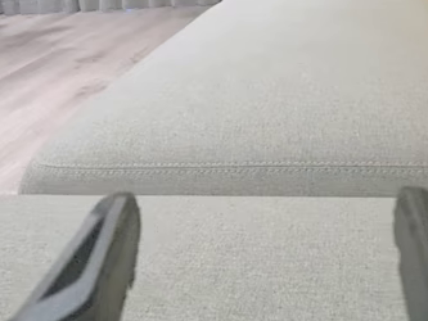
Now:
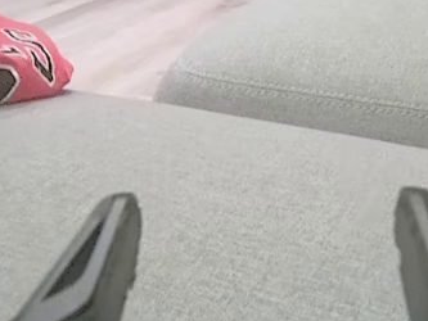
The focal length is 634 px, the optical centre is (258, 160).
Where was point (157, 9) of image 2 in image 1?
[16, 106]
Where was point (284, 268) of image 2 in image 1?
hidden
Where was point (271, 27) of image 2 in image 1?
[113, 116]
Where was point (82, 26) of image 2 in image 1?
out of view
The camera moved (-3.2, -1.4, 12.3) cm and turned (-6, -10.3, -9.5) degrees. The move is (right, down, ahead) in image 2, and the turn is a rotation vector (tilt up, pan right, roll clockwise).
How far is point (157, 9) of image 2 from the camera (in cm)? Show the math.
In image 1: (16, 106)
Lens distortion: small
Corrected for the turn = (16, 106) rotated by (6, 10.3, 9.5) degrees = (153, 14)
Shift in y = 14 - 9 = 5 px, too small to triangulate
Depth by eye ≈ 206.1 cm
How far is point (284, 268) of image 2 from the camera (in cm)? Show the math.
In image 1: hidden, so can't triangulate
Depth by eye ≈ 24.2 cm
